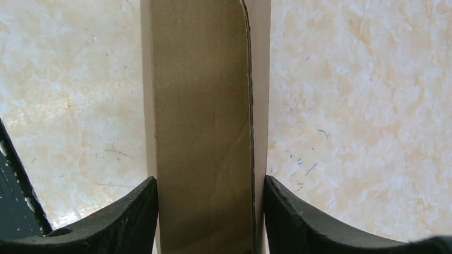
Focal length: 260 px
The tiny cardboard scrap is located 0.077 m from the end effector's fingertips.
